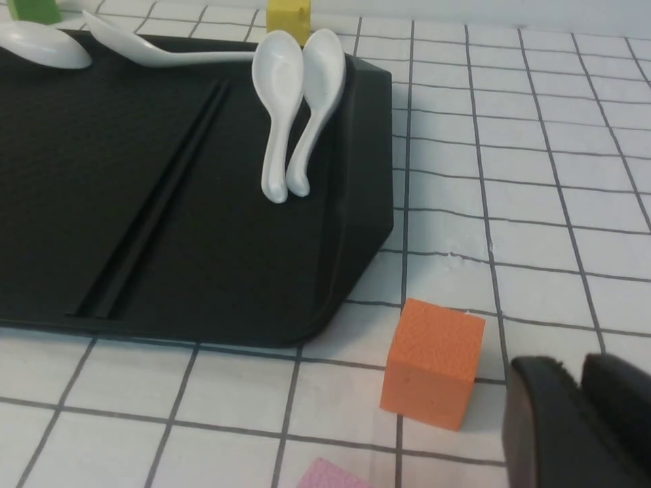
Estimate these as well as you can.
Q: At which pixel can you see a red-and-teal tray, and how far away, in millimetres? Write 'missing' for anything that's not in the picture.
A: missing
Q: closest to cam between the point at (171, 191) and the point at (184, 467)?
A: the point at (184, 467)
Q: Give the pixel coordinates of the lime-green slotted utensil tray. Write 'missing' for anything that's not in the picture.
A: missing
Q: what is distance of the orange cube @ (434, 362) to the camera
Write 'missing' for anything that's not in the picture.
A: 237 millimetres
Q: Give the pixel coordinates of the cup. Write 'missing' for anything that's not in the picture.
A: missing
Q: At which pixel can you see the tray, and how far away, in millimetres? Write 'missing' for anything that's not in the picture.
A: (9, 170), 372 millimetres
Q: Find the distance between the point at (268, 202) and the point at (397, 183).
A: 83 millimetres
